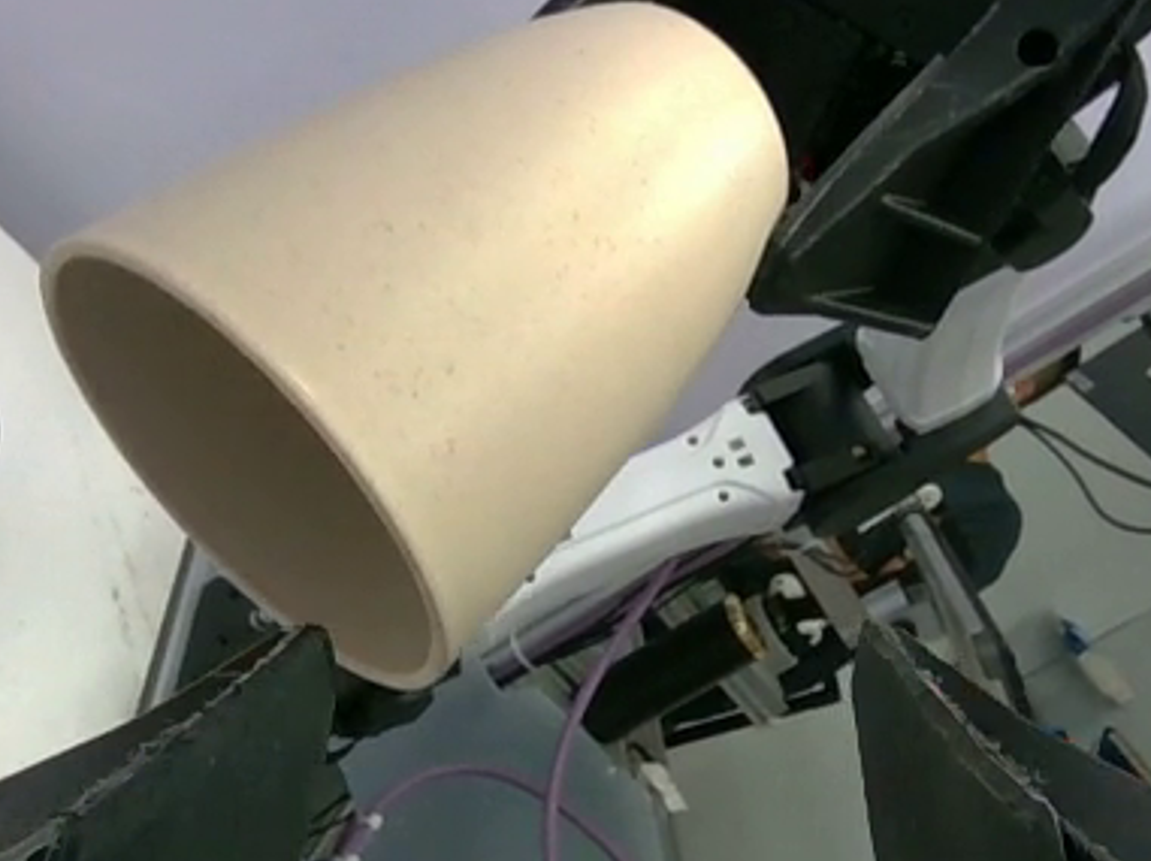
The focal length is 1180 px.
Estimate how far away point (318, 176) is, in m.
0.156
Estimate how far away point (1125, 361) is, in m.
0.983
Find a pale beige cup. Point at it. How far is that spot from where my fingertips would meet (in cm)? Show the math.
Where the fingertips would meet: at (582, 706), depth ~ 14.8 cm
Pale beige cup: at (376, 348), depth ~ 14.3 cm
Forward = object depth - fingertip depth = 14.3 - 14.8 = -0.5 cm
Right of the fingertips ~ -2.5 cm
Down from the fingertips ~ -4.4 cm
Distance = sqrt(forward**2 + right**2 + down**2) = sqrt((-0.5)**2 + (-2.5)**2 + (-4.4)**2) = 5.1 cm
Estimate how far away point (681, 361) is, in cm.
19.0
